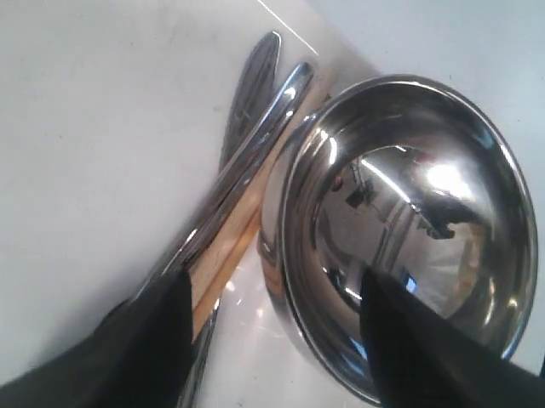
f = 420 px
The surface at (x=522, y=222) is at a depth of 6.7 inches.
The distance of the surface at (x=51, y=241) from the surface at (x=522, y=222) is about 7.2 inches.
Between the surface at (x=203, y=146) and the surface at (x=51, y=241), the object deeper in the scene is the surface at (x=203, y=146).
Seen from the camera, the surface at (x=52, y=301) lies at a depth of 6.1 inches.
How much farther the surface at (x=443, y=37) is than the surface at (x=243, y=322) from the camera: 3.3 inches.
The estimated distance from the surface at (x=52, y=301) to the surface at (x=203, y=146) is 3.3 inches.
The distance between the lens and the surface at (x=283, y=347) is 7.5 inches.
